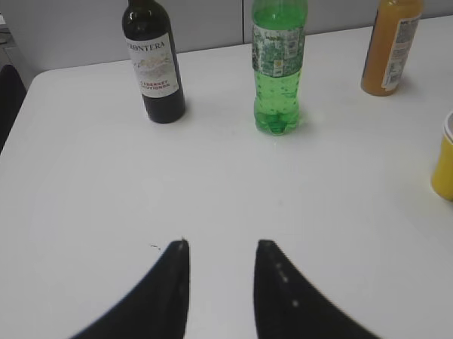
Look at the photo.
Question: If the gripper has to reach the sprite bottle at pixel (280, 19), which way should it move vertically in the image, up or down?
Answer: up

Question: With the paper cup at pixel (442, 181) as reference, answer right or left: where is the sprite bottle at pixel (280, 19) in the image?
Answer: left

Question: With respect to the image's vertical axis, is the paper cup at pixel (442, 181) displaced down or up from the sprite bottle at pixel (280, 19)?
Answer: down

